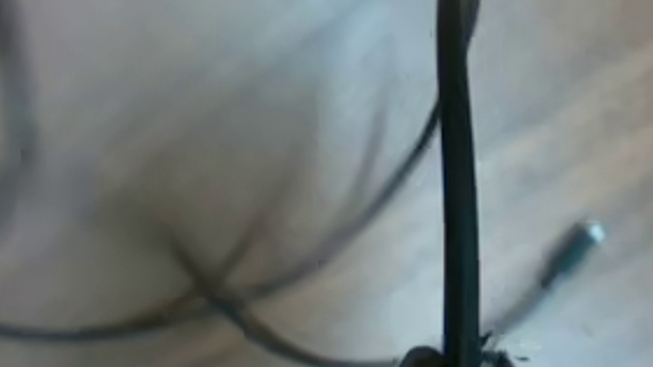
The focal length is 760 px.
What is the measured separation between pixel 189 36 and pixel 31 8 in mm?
63

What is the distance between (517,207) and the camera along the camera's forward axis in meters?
0.352

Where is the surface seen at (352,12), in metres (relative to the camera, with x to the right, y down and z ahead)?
(0.012, -0.077, 0.339)

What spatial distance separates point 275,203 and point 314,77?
5.8 centimetres

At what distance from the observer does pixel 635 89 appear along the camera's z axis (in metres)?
0.347

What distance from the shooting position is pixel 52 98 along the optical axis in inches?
13.37

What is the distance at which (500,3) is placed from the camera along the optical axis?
34.0cm

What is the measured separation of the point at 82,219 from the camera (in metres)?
0.346

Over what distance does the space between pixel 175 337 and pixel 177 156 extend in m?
0.079

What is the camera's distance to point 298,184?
0.347 metres

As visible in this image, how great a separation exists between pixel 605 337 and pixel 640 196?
0.072 meters

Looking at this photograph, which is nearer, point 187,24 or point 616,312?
point 187,24

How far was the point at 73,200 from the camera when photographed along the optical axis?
1.133 ft

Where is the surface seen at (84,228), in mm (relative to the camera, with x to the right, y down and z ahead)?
(-100, 18, 347)

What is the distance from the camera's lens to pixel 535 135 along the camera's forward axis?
0.348 meters

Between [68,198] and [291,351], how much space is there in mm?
116

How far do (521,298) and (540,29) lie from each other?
129 mm

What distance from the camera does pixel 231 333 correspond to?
0.354 m

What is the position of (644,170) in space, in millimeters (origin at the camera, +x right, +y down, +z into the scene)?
(156, -5, 352)
